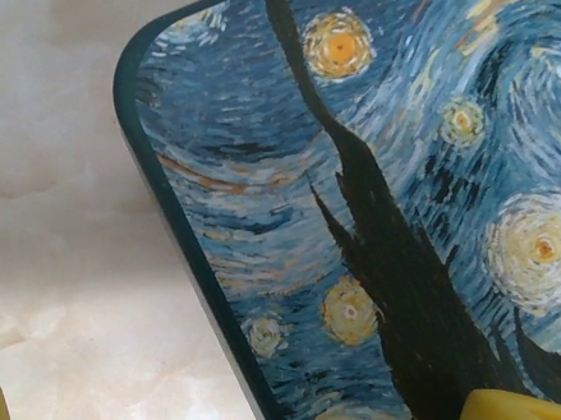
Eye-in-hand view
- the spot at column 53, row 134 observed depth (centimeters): 14.8
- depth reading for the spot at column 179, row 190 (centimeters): 8.7
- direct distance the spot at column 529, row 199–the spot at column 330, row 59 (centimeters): 4.6
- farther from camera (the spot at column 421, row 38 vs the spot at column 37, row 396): spot at column 37, row 396
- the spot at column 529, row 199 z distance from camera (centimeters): 9.9
